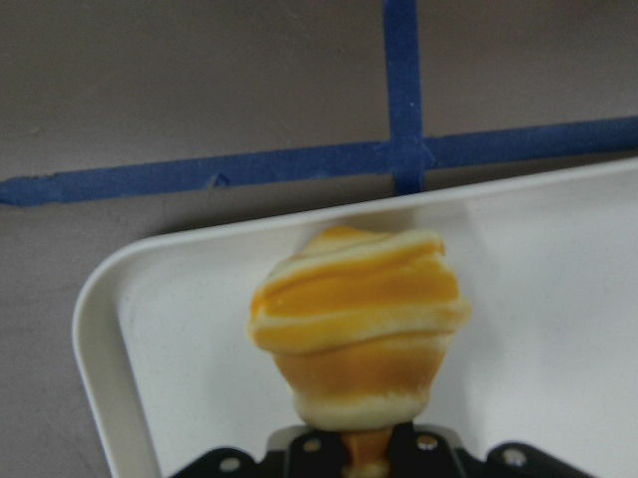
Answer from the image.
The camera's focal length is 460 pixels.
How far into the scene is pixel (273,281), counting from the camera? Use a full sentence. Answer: Pixel (273,281) lies at roughly 11.9 cm from the camera.
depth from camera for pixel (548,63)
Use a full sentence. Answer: Pixel (548,63) has a depth from the camera of 13.8 cm.
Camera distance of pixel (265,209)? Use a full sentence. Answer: From the lens, pixel (265,209) is about 14.9 cm away.
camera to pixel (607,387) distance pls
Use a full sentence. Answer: The range from the camera to pixel (607,387) is 15.8 cm.
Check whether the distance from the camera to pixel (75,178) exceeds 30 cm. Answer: Nope
